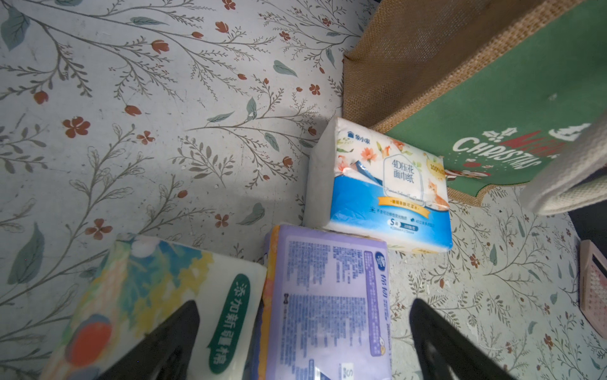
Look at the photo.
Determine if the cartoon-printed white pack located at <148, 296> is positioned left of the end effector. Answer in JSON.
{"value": true}

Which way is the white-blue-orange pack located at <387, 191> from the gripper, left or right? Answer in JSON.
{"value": "right"}

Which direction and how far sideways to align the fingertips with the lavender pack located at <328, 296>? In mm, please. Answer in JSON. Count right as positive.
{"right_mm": 17}

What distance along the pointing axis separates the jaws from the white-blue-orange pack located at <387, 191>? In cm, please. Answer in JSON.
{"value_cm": 9.7}

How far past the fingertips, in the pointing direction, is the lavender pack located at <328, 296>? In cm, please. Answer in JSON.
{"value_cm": 3.5}

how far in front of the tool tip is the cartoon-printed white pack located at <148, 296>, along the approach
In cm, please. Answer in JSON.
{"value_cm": 1.2}

